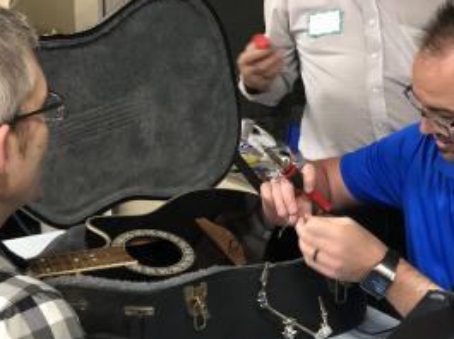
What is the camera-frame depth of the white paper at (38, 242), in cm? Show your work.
Edges: (4, 245), (65, 231)
Actual span across the line of sight ≈ 13.1 cm
Span in the image = √((65 - 4)² + (245 - 231)²) = 63 px
Focal length ≈ 760 px
Depth = focal length · actual span / span in the image = 760 · 13.1 / 63 = 158.0 cm
